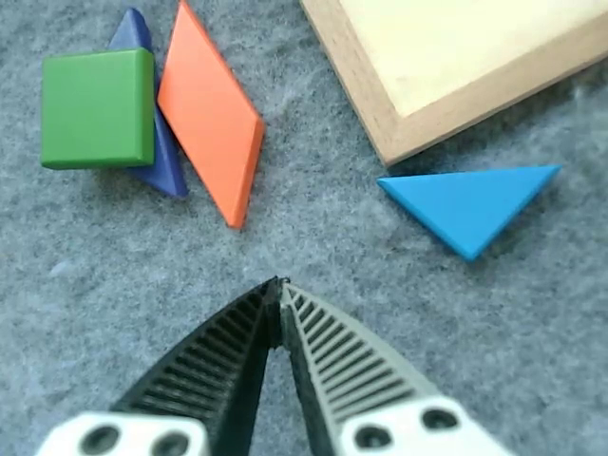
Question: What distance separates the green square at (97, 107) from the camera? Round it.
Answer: roughly 0.13 meters

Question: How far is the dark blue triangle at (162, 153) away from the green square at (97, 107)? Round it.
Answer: roughly 0.02 meters

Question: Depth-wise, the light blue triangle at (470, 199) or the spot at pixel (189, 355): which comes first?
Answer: the spot at pixel (189, 355)

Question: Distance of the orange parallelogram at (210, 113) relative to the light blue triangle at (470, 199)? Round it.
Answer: roughly 0.08 meters

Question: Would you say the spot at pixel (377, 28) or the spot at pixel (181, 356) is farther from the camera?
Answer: the spot at pixel (377, 28)

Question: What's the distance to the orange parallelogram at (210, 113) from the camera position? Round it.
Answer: roughly 0.13 meters

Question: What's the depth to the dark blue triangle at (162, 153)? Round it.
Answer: roughly 0.13 meters

